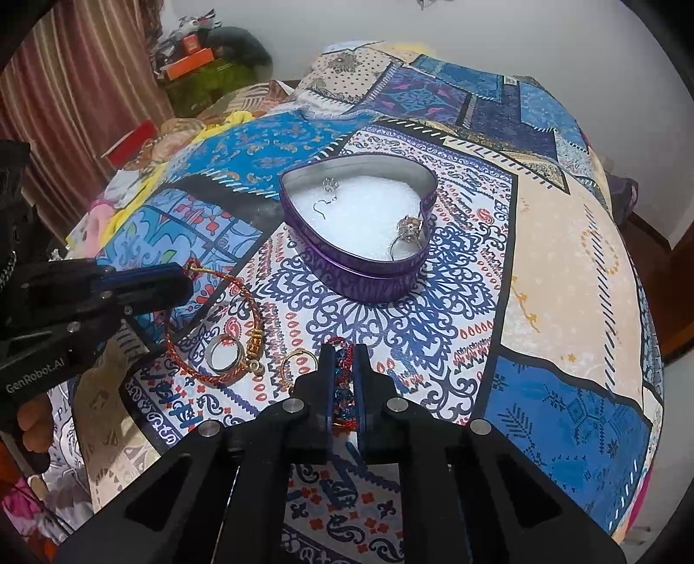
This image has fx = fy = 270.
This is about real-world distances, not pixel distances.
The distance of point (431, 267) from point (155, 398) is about 0.178 metres.
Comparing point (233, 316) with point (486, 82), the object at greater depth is point (486, 82).
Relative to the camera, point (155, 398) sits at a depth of 0.112 metres.
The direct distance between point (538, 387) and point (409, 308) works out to 0.087 metres.
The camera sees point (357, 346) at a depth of 0.116 metres.
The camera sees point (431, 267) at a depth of 0.157 metres.
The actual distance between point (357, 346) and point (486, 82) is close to 0.789 metres.
